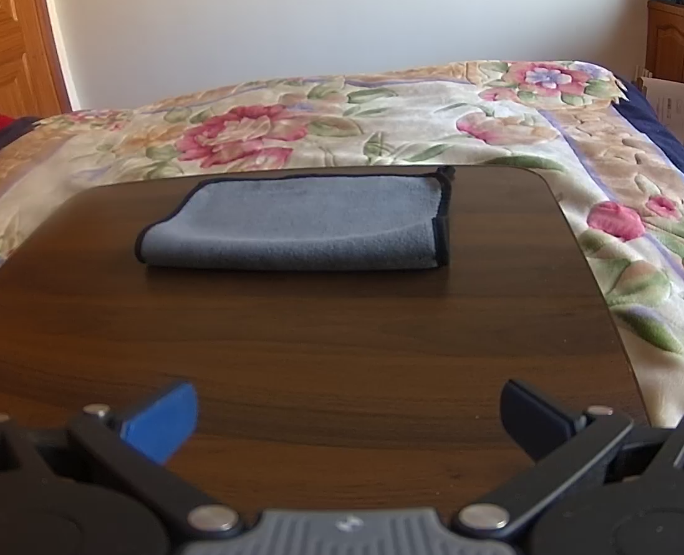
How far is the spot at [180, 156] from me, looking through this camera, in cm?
Roughly 72.9 cm.

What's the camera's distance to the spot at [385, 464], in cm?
24.5 cm or so.

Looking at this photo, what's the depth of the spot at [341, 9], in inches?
The depth is 58.6 in.

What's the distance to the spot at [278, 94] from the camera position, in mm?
Estimated at 920 mm.

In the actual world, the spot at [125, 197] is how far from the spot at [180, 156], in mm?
It's about 177 mm.

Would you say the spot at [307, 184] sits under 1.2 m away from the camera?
Yes

